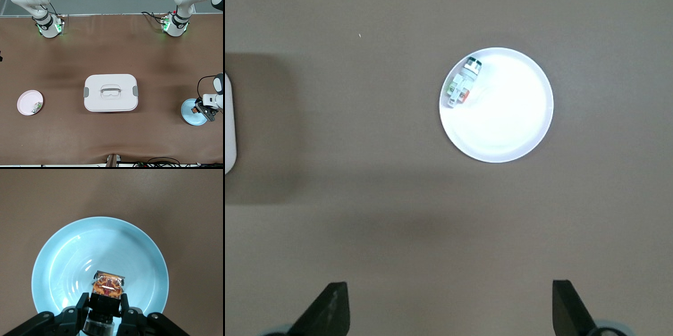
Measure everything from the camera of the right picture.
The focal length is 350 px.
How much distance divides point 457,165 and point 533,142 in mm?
134

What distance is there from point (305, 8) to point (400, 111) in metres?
0.231

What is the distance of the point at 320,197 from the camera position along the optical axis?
62.1 cm

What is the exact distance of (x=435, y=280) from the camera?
62.1 cm

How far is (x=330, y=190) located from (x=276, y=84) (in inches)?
7.98

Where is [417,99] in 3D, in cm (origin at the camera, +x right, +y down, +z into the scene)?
(-5.2, -11.5, 58.5)

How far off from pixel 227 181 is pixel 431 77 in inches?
15.89

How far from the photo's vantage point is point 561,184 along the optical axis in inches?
22.86

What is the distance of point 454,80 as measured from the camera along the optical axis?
54.0cm

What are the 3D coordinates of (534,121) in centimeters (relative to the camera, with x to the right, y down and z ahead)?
(14.3, -7.8, 56.7)

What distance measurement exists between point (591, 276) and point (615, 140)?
0.786 feet

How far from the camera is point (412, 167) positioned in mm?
600

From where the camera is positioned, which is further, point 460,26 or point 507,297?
point 507,297

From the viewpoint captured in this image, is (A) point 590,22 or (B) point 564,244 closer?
(A) point 590,22

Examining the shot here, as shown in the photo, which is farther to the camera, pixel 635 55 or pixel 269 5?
pixel 269 5

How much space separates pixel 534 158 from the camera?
58.0 cm

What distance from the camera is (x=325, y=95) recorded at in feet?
1.963

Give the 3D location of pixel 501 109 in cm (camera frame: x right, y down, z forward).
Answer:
(8.7, -9.8, 57.1)

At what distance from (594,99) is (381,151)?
0.370 meters

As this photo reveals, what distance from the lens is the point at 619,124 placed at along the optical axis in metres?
0.560

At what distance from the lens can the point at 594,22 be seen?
21.40 inches
